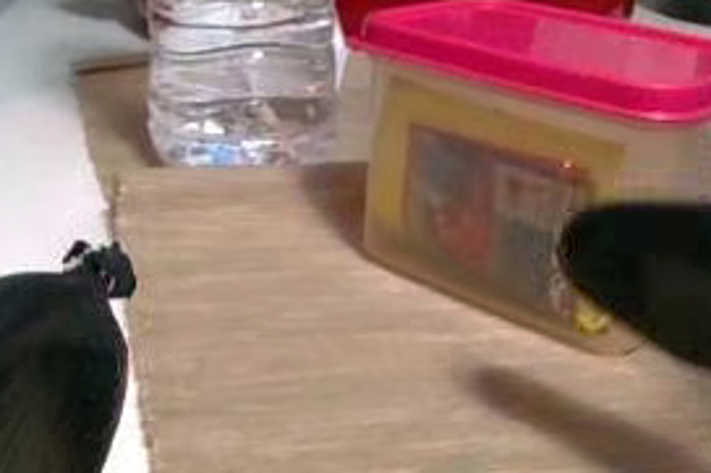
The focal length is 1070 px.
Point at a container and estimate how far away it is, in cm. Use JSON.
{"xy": [524, 113], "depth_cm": 23.8}
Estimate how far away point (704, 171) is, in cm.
22.7
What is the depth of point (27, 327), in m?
0.079
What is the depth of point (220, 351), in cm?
23.4
